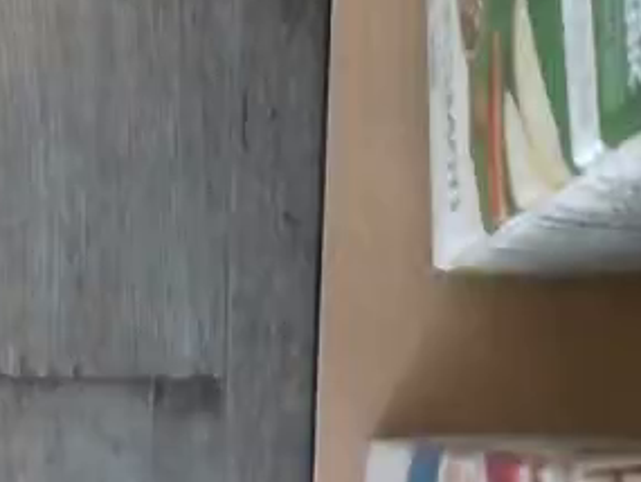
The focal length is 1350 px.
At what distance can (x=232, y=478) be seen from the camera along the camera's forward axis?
17.05 inches

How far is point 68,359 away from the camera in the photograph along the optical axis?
437 mm

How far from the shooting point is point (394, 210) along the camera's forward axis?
1.207 feet

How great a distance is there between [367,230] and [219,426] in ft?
0.338

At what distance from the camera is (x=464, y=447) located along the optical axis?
26.1cm

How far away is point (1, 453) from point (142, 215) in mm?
87

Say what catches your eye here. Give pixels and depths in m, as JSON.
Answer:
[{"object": "green carton", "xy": [621, 14], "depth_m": 0.185}]

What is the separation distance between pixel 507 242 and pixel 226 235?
6.63 inches

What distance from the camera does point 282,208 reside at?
44.7 cm

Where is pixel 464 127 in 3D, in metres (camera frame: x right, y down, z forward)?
(0.032, -0.025, 0.302)

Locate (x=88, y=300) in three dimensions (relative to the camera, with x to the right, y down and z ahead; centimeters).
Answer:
(-7.4, 1.9, 44.0)

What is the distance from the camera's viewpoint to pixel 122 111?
0.450 m

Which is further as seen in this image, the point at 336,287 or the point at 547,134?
the point at 336,287

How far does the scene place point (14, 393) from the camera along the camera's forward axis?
0.434 m

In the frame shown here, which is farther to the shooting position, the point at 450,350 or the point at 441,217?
the point at 450,350

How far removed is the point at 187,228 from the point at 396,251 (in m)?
0.101

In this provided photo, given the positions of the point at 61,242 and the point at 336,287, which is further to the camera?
the point at 61,242

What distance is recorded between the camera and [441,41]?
332 millimetres
